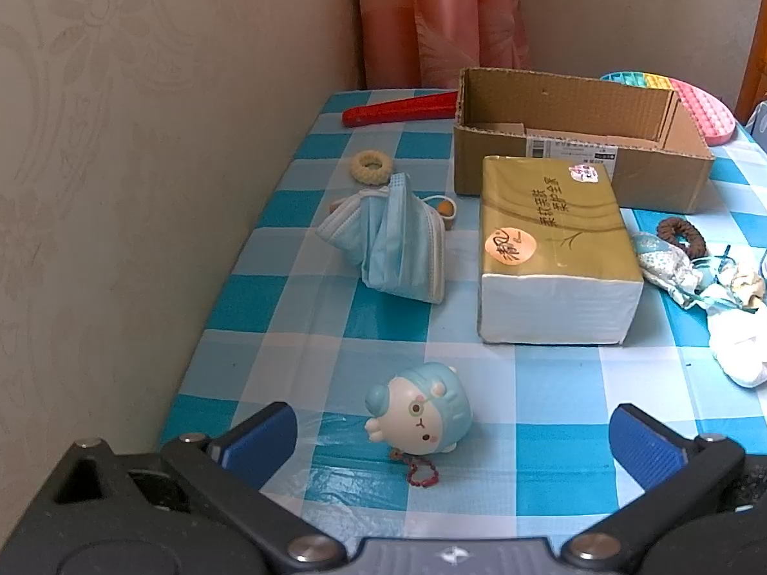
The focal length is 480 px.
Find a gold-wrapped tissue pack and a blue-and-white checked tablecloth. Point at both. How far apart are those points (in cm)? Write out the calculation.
Gold-wrapped tissue pack: at (556, 248), depth ≈ 27.7 cm
Blue-and-white checked tablecloth: at (563, 441), depth ≈ 25.7 cm
Gap across the image ≈ 11.0 cm
Depth gap = 27.7 − 25.7 = 2.0 cm
Distance = √(gap across the image² + depth gap²) = √(11.0² + 2.0²) = 11.2 cm
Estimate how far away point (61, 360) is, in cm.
17.2
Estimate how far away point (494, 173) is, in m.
0.333
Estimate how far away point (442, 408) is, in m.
0.228
